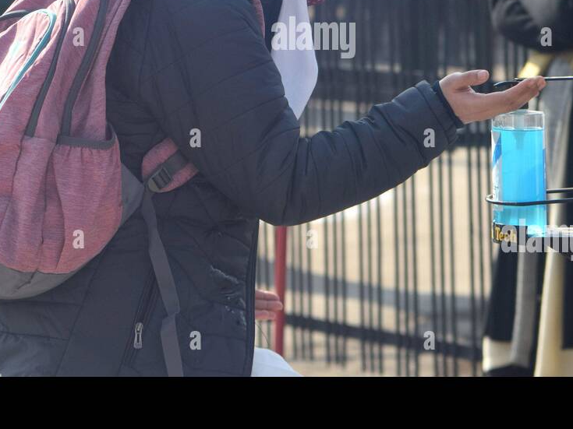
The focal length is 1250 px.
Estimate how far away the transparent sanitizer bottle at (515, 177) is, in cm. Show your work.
Opposite edges: (512, 112), (515, 241)
Actual span: about 22.3 cm
Span in pixels = sqrt((515 - 512)^2 + (241 - 112)^2) = 129 px
Distance = focal length * actual span / span in pixels = 1250 * 22.3 / 129 = 216.1 cm
